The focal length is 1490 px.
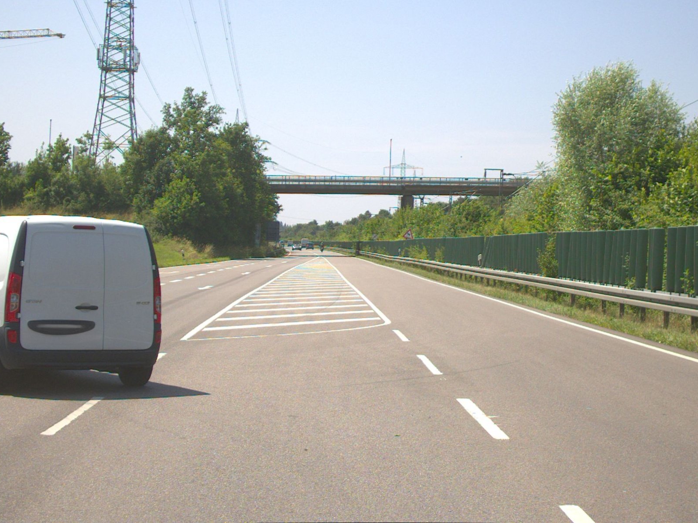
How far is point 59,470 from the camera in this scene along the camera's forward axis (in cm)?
992

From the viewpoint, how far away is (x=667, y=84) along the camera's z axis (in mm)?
48971

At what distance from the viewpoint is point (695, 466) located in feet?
34.2

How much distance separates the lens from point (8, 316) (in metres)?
14.5

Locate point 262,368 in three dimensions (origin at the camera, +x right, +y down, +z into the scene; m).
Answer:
(-1.06, 1.30, 18.39)

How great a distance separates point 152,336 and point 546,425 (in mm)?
4247

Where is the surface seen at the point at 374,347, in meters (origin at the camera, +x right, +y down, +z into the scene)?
(0.37, 1.25, 21.96)

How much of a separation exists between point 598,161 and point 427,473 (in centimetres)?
3832

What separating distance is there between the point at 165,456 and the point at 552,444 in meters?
2.97

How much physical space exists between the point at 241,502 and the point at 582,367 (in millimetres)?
10633

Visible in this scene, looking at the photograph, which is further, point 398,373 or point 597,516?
point 398,373

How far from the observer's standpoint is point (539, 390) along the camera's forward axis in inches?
618

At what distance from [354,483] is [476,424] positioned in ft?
10.8

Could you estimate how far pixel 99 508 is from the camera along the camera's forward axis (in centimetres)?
850

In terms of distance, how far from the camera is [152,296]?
14862mm

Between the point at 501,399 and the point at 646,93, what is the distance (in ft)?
112

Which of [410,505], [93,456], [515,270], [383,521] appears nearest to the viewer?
[383,521]

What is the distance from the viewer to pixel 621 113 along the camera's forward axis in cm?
4798

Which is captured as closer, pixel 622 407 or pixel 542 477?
pixel 542 477

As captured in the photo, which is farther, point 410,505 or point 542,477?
point 542,477

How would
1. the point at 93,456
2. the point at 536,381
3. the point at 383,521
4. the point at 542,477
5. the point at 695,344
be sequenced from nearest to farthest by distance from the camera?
the point at 383,521
the point at 542,477
the point at 93,456
the point at 536,381
the point at 695,344

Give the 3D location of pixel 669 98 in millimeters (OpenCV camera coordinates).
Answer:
(10509, -5319, 48914)

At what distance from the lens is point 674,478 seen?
9.88m
